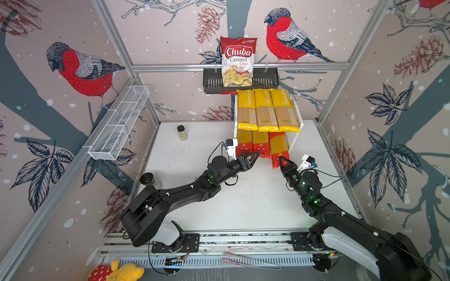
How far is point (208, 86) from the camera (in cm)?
95.0
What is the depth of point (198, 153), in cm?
106.0
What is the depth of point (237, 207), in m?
0.86
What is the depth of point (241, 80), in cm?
88.2
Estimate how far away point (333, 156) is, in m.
1.10
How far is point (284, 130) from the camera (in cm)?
71.9
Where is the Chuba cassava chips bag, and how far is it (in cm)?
(235, 74), 89.0 cm
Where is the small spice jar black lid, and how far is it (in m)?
(183, 135), 1.089 m
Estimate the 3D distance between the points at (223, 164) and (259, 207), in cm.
39.3
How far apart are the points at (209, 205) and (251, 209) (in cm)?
20.9
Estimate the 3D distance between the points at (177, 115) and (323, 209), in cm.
104.3
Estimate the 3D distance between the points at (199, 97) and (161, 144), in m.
0.39
